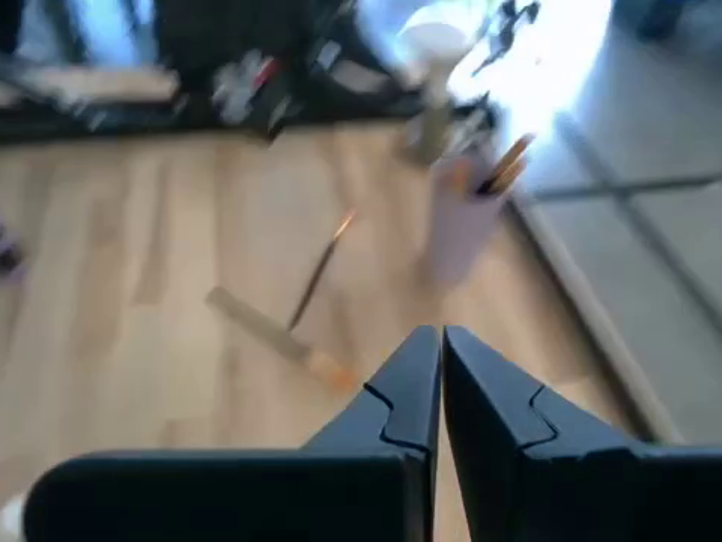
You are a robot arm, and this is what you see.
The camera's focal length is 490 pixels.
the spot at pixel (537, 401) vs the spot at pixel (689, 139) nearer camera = the spot at pixel (537, 401)
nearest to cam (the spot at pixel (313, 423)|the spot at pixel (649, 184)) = the spot at pixel (313, 423)
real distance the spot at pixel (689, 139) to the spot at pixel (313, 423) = 260.9 cm
